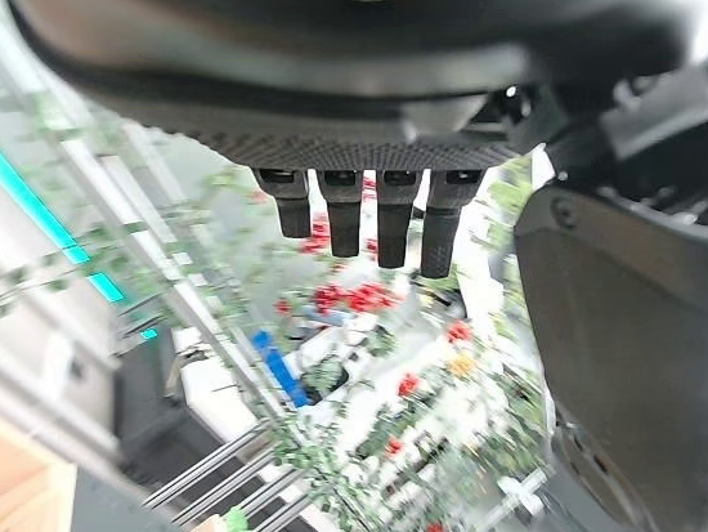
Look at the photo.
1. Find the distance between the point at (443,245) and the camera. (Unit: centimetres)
Approximately 15.7 cm.
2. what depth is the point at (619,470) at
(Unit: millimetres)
Approximately 79 mm.
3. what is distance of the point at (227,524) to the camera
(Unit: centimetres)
Approximately 58.4 cm.
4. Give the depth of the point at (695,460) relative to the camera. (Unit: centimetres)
Approximately 6.3 cm.
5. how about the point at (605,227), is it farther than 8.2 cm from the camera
No.
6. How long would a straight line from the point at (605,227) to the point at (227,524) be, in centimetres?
Approximately 70.4 cm.
